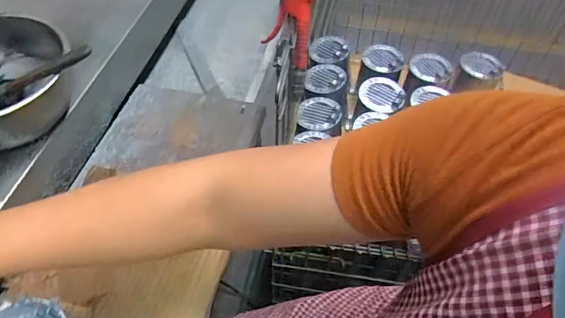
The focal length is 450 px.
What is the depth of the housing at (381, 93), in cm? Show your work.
Endpoints: (357, 95), (405, 95)
True span ≈ 9.3 cm
Span in pixels = 405 - 357 = 48 px
Depth = focal length · true span / span in pixels = 450 · 9.3 / 48 = 87.2 cm
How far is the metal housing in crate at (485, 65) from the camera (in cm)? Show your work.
Endpoints: (459, 58), (503, 73)
True span ≈ 9.2 cm
Span in pixels = √((503 - 459)² + (73 - 58)²) = 46 px
Depth = focal length · true span / span in pixels = 450 · 9.2 / 46 = 90.0 cm
